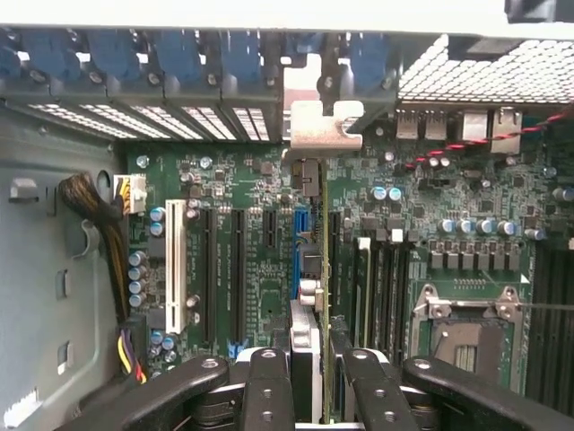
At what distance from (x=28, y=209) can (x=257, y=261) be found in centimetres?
13.0

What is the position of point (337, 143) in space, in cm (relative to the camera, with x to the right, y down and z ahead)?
(1.7, -2.5, 11.5)

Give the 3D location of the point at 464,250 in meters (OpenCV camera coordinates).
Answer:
(0.120, 0.020, 0.236)

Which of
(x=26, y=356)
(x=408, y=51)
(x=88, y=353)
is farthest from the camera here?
(x=88, y=353)

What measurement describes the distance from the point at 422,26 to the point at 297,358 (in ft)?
0.33

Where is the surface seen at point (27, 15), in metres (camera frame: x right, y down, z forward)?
(-0.060, -0.047, 0.081)

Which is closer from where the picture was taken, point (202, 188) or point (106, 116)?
point (106, 116)

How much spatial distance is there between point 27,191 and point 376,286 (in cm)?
19.9

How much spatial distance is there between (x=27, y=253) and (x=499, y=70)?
218mm

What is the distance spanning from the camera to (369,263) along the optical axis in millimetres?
202

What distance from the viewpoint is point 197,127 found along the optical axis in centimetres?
17.7

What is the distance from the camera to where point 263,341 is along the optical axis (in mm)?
240

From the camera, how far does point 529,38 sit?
0.09 m

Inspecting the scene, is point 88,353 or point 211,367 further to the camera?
point 88,353

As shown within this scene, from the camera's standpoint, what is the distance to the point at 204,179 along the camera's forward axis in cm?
23.4

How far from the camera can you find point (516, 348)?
0.24m

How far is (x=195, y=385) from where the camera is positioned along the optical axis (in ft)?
0.29

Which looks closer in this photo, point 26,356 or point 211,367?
point 211,367

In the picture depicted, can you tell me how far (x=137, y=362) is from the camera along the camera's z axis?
8.07 inches

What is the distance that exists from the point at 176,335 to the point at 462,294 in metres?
0.20

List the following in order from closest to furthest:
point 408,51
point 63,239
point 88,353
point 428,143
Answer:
point 408,51, point 63,239, point 88,353, point 428,143

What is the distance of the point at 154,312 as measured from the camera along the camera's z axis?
236 mm

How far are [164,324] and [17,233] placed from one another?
11.2 cm
